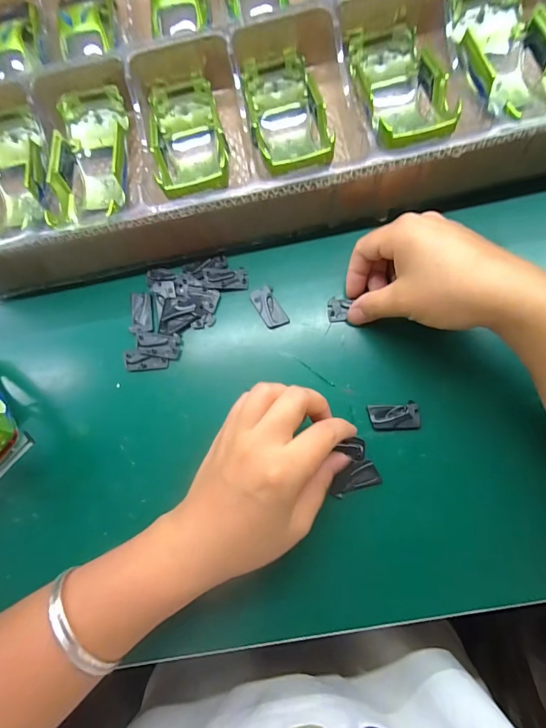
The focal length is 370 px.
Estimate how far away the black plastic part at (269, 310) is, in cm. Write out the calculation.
Edge pixels: (256, 289), (280, 327)
Real span ~ 3.4 cm
Span in pixels = sqrt((280 - 256)**2 + (327 - 289)**2) = 45 px
Distance from the camera = focal length * real span / span in pixels = 370 * 3.4 / 45 = 28.0 cm
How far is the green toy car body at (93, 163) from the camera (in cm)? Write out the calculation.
Edge pixels: (88, 90), (86, 218)
Real span ~ 10.1 cm
Span in pixels = sqrt((88 - 86)**2 + (218 - 90)**2) = 128 px
Distance from the camera = focal length * real span / span in pixels = 370 * 10.1 / 128 = 29.2 cm
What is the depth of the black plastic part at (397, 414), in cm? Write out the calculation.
Edge pixels: (369, 420), (419, 414)
Real span ~ 3.5 cm
Span in pixels = sqrt((419 - 369)**2 + (420 - 414)**2) = 50 px
Distance from the camera = focal length * real span / span in pixels = 370 * 3.5 / 50 = 25.9 cm
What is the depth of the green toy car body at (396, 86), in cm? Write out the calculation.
Edge pixels: (359, 29), (408, 146)
Real span ~ 9.6 cm
Span in pixels = sqrt((408 - 359)**2 + (146 - 29)**2) = 127 px
Distance from the camera = focal length * real span / span in pixels = 370 * 9.6 / 127 = 28.0 cm
